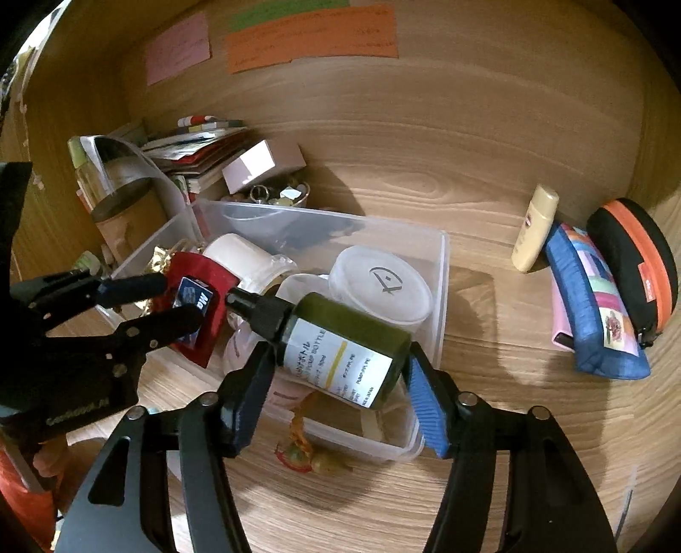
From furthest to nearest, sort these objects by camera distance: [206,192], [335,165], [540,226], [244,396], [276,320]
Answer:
[335,165] > [206,192] > [540,226] > [276,320] > [244,396]

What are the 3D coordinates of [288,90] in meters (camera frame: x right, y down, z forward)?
(-0.056, -0.222, 0.241)

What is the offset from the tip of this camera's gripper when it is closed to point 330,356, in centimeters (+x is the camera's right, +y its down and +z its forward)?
(-0.3, -0.8, -3.3)

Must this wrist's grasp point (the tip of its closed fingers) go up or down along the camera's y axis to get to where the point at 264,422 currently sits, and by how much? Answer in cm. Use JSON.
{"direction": "down", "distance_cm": 6.1}

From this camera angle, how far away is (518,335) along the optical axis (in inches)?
7.60

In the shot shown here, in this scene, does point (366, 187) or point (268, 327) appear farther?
point (366, 187)

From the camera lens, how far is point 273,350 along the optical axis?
0.343 ft

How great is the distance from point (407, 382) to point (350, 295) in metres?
0.05

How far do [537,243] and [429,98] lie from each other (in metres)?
0.19

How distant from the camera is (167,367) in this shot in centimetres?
18.8

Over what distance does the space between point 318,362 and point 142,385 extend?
0.19m

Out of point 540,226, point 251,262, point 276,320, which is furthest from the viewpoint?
point 540,226

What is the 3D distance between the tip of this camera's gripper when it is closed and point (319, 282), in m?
0.05

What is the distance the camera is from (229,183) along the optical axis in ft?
0.87

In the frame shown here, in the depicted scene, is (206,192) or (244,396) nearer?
(244,396)

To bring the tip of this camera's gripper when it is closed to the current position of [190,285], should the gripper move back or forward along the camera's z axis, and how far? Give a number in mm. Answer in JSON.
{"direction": "forward", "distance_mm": 32}

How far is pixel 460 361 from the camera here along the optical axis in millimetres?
184

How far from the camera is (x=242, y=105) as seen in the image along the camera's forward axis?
0.870ft

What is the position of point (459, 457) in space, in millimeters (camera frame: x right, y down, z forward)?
(30, 43, 49)

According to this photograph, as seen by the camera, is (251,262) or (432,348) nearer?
(432,348)

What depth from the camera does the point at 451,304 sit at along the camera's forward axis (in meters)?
0.23

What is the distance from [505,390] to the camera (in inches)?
6.28

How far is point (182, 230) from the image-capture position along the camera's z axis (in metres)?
0.23

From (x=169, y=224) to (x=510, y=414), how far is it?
28.5cm

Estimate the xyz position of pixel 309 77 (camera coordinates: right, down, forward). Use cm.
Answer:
(-3.0, -22.7, 22.5)

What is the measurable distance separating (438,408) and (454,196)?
0.27 metres

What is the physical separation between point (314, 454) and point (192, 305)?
0.11 metres
